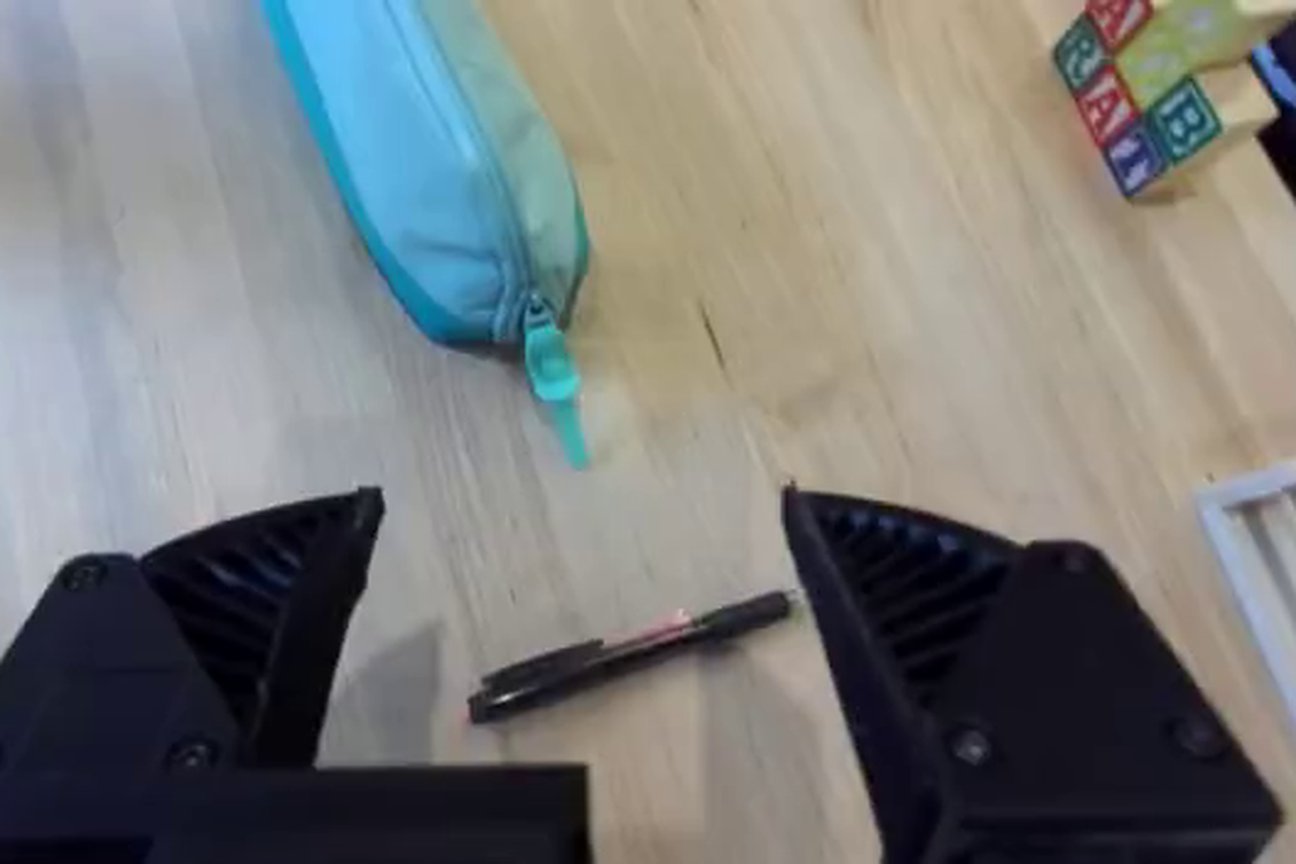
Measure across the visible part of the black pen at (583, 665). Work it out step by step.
Real size ≈ 12.8 cm
Edges: (470, 703), (791, 596)
Size in the image = √((791 − 470)² + (703 − 596)²) = 338 px
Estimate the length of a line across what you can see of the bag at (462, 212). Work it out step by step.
Real size ≈ 8.4 cm
Edges: (375, 257), (566, 161)
Size in the image = √((566 − 375)² + (257 − 161)²) = 214 px
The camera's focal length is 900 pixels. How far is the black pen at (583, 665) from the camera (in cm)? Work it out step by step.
Depth = focal length × real size ÷ size in the image = 900 × 12.8 ÷ 338 = 34.1 cm
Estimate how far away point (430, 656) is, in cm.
33.4
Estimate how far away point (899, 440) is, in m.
0.382
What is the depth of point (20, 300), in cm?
35.6
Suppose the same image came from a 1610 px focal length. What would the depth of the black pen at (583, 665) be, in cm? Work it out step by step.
Depth = focal length × real size ÷ size in the image = 1610 × 12.8 ÷ 338 = 61.0 cm
